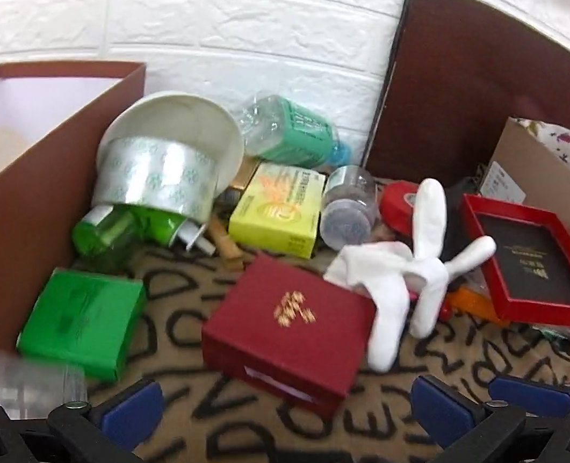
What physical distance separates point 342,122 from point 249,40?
149 millimetres

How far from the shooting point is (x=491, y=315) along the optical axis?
28.8 cm

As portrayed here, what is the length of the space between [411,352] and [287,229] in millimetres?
127

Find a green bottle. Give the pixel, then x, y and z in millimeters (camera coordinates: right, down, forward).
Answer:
(112, 238), at (-111, 2, 243)

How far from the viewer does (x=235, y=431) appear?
0.597ft

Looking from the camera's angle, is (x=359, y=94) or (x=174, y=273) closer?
(x=174, y=273)

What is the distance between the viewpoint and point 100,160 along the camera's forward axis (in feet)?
0.873

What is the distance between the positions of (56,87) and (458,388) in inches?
17.78

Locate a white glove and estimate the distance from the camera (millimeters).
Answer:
(407,265), 238 millimeters

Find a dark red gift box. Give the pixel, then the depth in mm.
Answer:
(289, 329), 203 mm

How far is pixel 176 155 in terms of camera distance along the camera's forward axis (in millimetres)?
256

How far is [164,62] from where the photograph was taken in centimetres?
40.6

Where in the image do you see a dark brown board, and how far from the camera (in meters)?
(488, 82), 0.435 meters

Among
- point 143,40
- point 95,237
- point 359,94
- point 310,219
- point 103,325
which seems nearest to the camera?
point 103,325

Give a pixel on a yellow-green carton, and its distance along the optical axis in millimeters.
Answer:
(278, 211), 322 millimeters

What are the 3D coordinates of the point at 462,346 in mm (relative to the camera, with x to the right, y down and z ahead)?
(130, 81, 264)

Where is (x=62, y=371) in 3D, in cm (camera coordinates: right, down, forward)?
(-9.9, 5.8, 14.9)

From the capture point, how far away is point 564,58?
1.340ft

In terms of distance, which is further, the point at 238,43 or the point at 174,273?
the point at 238,43

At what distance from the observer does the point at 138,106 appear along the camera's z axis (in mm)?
257

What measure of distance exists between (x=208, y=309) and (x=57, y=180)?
0.411 feet

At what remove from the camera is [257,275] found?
0.227 m

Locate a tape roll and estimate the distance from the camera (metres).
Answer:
[160,179], 0.250 metres
